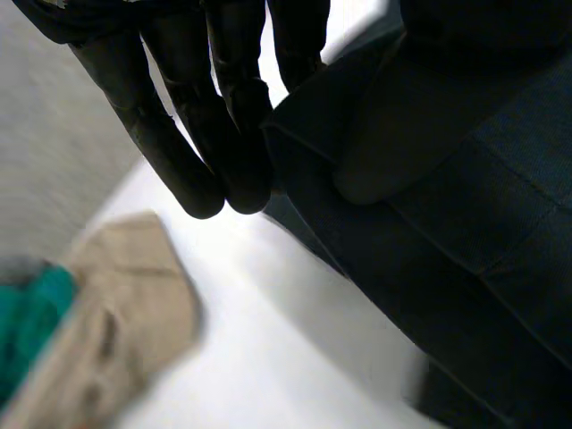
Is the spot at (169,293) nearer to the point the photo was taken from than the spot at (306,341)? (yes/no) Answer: No.
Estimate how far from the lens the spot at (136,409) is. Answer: 26.7 centimeters.
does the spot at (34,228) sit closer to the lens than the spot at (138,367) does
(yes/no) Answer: No.
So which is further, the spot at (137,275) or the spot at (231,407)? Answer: The spot at (137,275).
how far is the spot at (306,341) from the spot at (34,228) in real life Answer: 55.9 centimeters.
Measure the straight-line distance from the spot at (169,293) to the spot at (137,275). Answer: 4.0 centimeters.
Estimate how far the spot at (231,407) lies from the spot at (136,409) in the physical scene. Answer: 9.0 centimeters.
